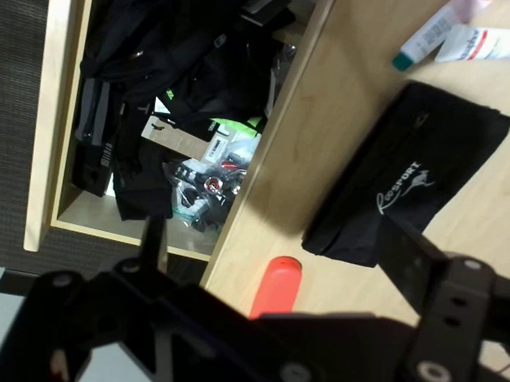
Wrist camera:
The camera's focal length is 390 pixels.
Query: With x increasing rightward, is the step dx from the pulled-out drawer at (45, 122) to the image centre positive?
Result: Yes
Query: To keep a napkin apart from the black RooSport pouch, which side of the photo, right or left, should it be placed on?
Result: Left
